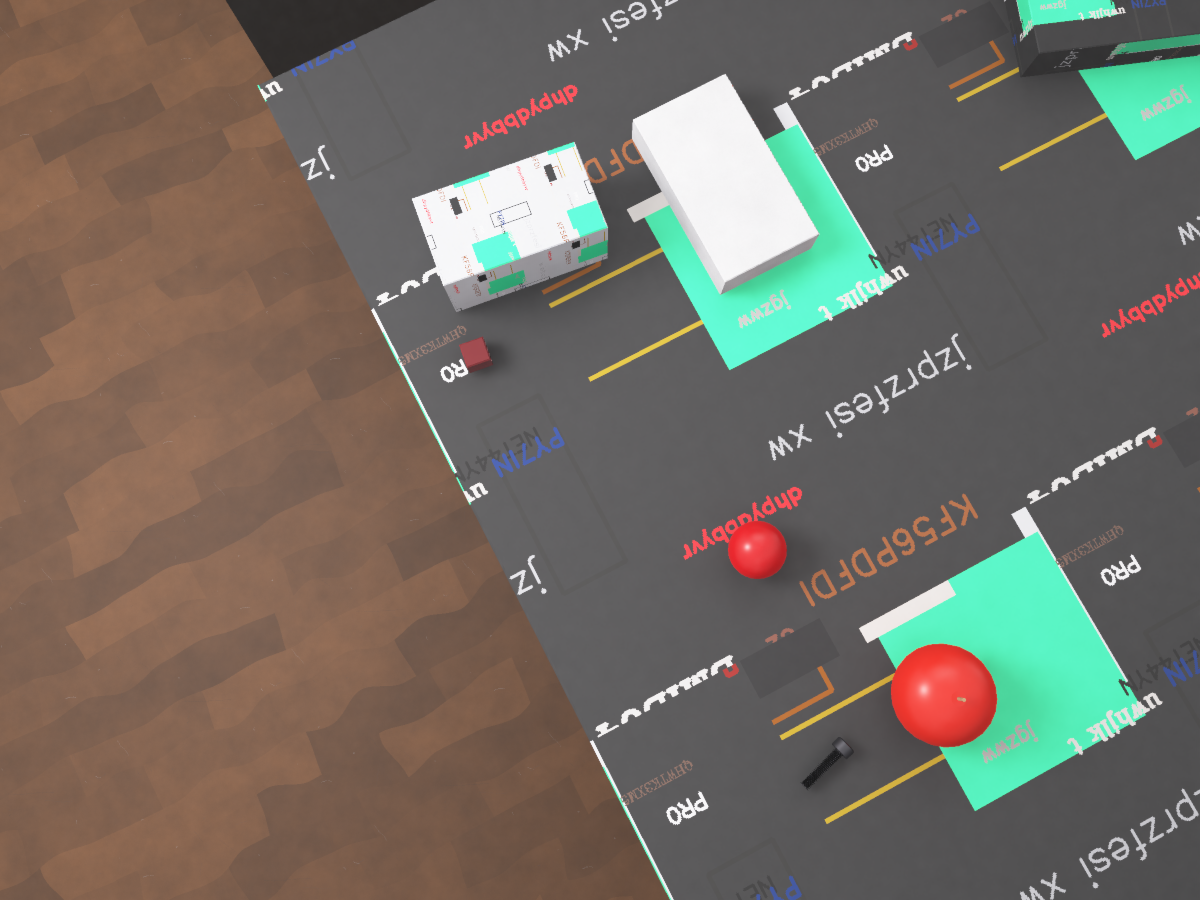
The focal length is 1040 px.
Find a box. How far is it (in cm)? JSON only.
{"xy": [513, 226], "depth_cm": 75.6}
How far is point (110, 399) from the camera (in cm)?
144.8
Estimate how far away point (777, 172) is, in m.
0.80
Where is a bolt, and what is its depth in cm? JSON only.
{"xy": [829, 760], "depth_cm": 75.4}
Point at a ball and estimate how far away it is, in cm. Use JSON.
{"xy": [757, 550], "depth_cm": 74.5}
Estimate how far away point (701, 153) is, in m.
0.80
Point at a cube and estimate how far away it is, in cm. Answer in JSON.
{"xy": [476, 354], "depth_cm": 79.2}
